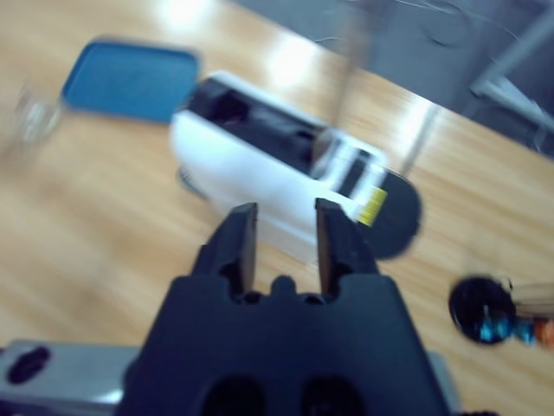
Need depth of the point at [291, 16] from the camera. It's 1608 millimeters away.
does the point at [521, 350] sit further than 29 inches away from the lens No.
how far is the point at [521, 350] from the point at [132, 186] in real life About 688 millimeters, straight-line.
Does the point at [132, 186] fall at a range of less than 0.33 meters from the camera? No.
